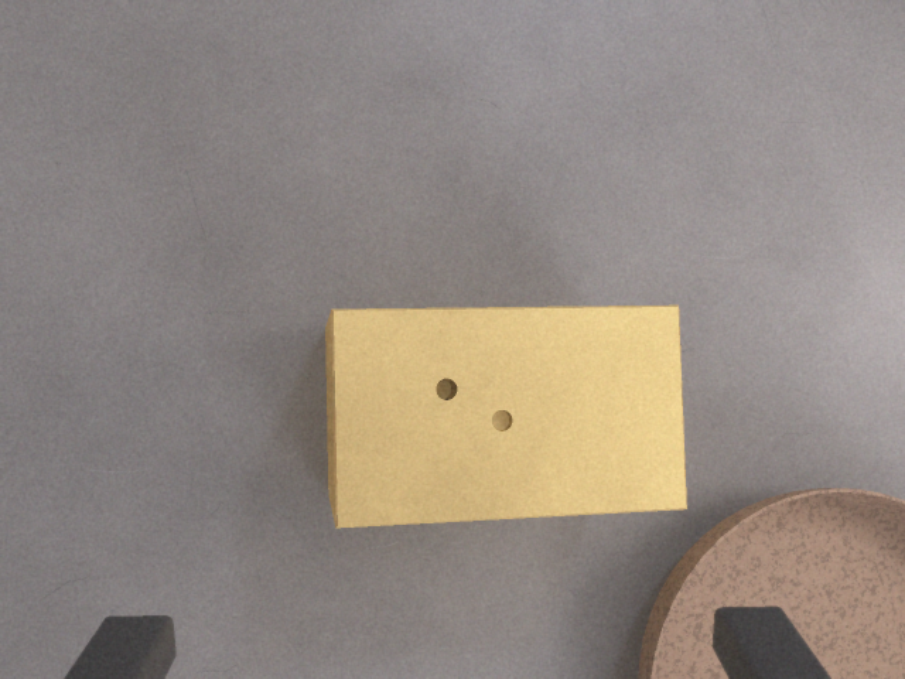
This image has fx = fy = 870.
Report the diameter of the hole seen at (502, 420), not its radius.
0.5 centimetres

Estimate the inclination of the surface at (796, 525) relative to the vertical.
90°

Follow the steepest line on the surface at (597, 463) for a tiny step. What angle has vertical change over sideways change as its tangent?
0°

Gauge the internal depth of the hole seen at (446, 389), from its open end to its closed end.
0.9 centimetres

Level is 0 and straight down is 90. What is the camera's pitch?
80°

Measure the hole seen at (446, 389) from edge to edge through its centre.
0.5 centimetres

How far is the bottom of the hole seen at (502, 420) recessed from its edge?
0.3 centimetres

